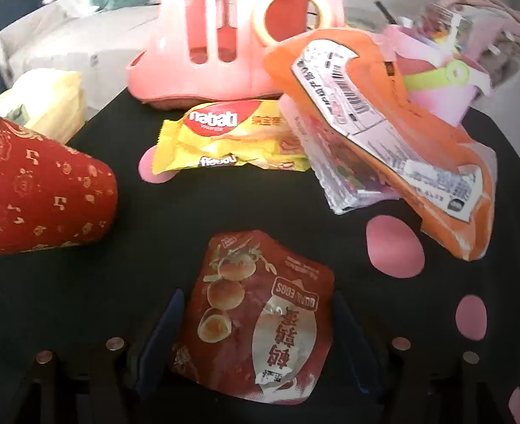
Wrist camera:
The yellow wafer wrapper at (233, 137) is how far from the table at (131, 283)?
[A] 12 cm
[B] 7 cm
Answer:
[A]
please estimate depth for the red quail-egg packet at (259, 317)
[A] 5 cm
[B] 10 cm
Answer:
[B]
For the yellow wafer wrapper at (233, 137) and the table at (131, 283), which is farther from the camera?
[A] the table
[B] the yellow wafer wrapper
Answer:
[B]
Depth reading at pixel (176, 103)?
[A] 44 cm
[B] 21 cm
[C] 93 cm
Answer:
[B]
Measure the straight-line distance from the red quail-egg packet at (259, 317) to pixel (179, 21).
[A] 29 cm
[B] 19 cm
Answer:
[B]
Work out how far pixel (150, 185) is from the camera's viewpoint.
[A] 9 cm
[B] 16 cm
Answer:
[B]
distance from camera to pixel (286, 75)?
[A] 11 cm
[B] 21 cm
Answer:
[A]
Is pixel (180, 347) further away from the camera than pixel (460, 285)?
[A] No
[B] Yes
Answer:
[A]
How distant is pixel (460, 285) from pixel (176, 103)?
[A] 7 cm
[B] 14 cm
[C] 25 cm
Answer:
[C]
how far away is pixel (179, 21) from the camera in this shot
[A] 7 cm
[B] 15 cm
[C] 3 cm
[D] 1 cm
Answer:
[B]
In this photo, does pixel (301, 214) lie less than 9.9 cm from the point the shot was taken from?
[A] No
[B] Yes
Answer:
[A]
